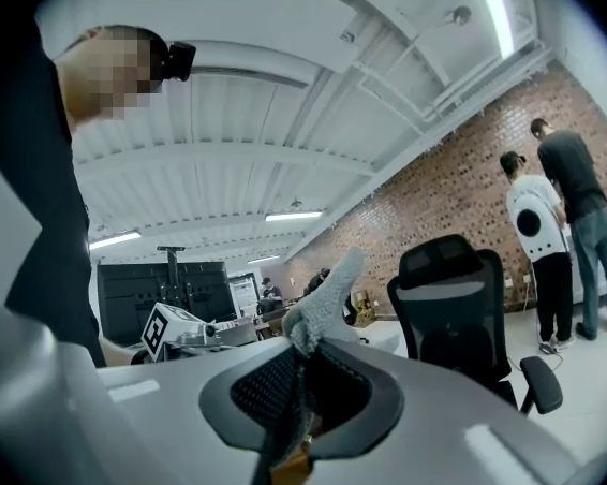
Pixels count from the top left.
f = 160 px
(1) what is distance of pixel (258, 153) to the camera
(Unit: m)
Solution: about 1.78 meters
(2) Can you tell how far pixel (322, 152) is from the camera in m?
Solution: about 2.16 meters
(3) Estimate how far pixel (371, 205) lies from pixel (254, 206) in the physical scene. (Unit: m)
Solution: about 2.24 meters
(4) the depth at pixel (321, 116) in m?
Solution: about 1.63 meters
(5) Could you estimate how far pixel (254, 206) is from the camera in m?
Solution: about 3.10 meters
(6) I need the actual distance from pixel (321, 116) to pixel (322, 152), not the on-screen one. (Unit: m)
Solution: about 0.57 meters
